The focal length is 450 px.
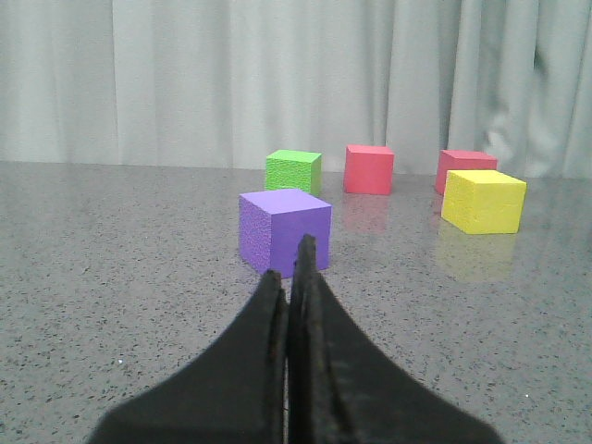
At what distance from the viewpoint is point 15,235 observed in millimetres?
440

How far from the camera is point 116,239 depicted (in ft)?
1.460

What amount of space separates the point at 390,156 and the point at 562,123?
370 mm

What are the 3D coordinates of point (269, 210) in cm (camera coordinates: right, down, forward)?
(-2.2, 0.7, 36.4)

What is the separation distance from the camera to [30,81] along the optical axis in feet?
2.302

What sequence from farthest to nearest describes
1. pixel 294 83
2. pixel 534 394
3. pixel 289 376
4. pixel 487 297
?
pixel 294 83 → pixel 487 297 → pixel 534 394 → pixel 289 376

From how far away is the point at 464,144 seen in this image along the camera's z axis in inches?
30.71

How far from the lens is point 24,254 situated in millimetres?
401

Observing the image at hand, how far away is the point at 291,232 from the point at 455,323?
0.459ft

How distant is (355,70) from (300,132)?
0.435ft

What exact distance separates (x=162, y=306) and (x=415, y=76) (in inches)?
22.33

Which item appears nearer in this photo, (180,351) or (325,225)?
(180,351)

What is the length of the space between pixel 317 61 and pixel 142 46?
0.883ft

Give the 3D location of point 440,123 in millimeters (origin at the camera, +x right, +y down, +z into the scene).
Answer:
(244, -132, 773)

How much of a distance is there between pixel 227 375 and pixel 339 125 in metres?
0.711

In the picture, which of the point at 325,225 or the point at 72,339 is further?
the point at 325,225

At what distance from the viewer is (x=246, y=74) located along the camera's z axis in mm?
725

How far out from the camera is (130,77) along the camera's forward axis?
70.7 centimetres

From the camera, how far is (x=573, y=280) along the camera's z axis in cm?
40.6

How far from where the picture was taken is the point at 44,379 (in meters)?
0.250

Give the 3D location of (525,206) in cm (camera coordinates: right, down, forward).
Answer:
(31.5, 0.7, 62.9)

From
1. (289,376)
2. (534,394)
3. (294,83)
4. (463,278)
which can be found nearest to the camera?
(289,376)
